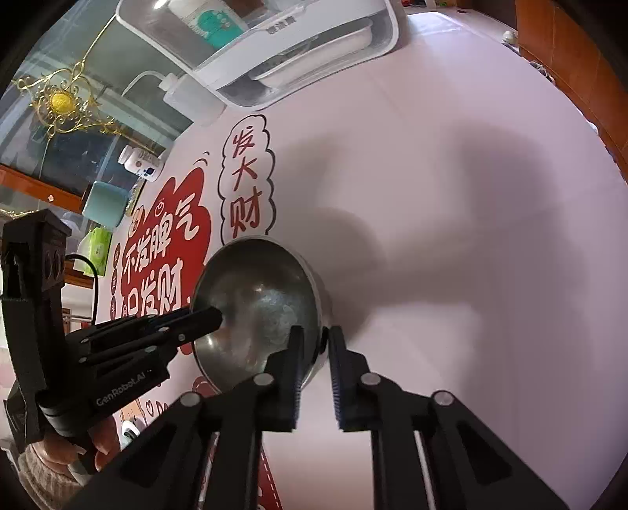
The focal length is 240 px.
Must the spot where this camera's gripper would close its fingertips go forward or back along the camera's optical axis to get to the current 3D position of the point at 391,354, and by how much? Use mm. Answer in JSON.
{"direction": "forward", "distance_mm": 22}

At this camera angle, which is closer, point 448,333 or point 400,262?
point 448,333

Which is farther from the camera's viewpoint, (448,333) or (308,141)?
(308,141)

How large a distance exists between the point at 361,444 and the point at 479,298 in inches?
5.32

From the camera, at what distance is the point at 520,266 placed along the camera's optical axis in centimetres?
12.0

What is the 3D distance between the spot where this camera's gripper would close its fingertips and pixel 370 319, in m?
0.051

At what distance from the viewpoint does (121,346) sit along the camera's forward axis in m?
0.101

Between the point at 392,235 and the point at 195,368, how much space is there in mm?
246

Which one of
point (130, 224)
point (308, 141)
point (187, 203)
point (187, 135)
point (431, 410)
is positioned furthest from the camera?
point (130, 224)

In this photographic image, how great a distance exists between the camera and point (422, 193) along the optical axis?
162mm

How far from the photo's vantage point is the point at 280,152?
23.8 cm

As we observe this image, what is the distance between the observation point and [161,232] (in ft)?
1.077

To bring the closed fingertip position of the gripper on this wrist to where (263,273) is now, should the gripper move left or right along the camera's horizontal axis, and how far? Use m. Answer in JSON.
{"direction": "left", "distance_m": 0.035}

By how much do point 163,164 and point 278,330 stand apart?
46.5 cm

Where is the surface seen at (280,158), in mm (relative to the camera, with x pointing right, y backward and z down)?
(-37, -235, -120)

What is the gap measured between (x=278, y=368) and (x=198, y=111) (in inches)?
16.77

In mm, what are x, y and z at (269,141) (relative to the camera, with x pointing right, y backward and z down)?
(-54, -251, -151)

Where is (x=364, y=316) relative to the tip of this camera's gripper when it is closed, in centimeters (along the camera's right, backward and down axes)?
(3.4, -3.6, -0.4)

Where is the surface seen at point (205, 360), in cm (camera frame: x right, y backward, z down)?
(-8.1, -15.7, 6.8)

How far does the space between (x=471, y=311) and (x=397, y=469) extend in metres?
0.126

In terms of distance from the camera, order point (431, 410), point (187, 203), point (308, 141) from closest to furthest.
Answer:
1. point (431, 410)
2. point (308, 141)
3. point (187, 203)

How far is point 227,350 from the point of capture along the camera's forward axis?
0.530 ft

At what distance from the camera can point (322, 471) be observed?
14.9 cm

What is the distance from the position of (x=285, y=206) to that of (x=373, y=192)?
0.272 ft

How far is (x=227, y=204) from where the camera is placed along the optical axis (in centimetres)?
25.7

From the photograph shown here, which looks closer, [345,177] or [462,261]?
[462,261]

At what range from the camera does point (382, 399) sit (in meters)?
0.067
